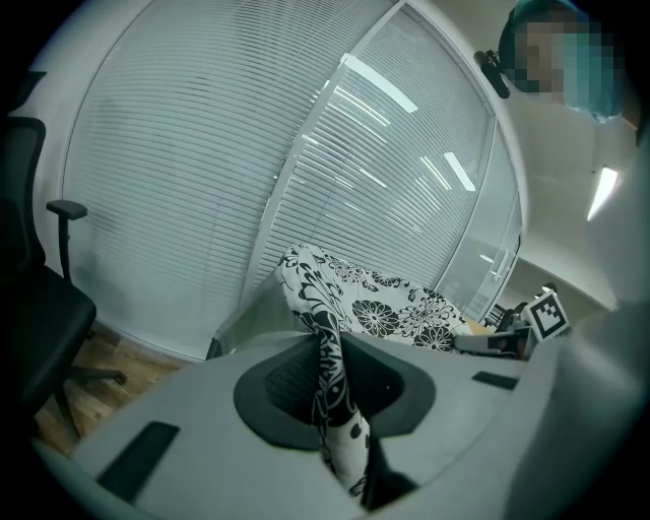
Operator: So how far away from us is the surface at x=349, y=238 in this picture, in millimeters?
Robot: around 592 millimeters
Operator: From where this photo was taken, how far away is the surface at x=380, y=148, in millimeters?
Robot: around 437 millimeters
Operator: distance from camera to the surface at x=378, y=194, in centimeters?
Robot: around 52.6 centimeters
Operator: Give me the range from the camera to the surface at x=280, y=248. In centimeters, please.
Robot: around 54.2 centimeters
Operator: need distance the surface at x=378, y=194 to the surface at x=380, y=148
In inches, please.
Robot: around 6.4 inches
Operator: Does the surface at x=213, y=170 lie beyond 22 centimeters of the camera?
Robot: yes
